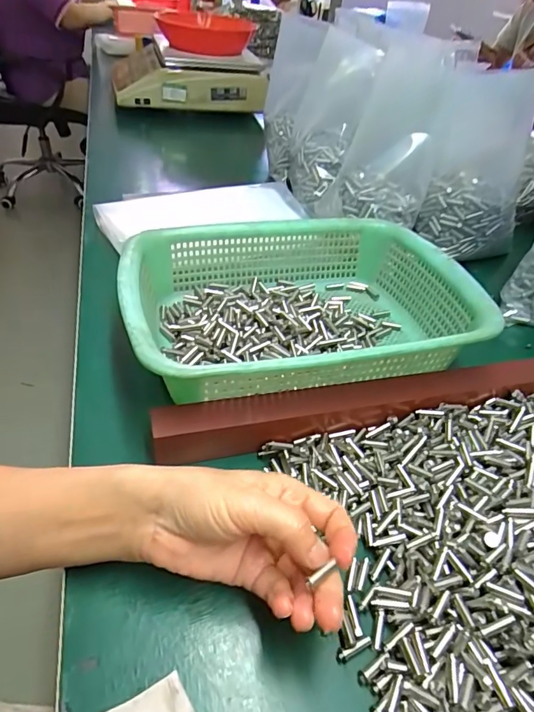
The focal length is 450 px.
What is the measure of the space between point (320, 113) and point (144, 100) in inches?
18.66

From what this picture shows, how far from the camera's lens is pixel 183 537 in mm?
237

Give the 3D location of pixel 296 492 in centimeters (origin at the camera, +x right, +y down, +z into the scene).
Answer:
(1.7, 7.9, 25.9)

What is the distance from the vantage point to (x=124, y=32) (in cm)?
146.2

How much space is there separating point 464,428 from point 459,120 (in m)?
0.38

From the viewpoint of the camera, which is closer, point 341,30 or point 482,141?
point 482,141

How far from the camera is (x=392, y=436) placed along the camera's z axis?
34.8 centimetres

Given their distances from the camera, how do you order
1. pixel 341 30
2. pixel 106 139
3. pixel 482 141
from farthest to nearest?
pixel 106 139, pixel 341 30, pixel 482 141

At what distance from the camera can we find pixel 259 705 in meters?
0.23

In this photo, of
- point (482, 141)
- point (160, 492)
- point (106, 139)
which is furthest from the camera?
point (106, 139)

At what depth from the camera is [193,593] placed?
0.26 meters

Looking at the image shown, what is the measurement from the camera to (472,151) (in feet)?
1.81

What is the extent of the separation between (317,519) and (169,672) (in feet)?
0.36

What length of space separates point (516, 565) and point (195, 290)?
14.29 inches

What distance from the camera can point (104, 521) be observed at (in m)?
0.24

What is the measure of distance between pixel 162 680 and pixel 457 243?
1.799 feet

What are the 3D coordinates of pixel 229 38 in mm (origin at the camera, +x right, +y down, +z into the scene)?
(-78, -667, 942)

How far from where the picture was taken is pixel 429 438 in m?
0.35

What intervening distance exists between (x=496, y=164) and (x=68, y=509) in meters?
0.59

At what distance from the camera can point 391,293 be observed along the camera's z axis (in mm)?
496

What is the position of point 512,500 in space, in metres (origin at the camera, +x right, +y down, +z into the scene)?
(0.167, 0.099, 0.306)

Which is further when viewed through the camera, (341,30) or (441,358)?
(341,30)
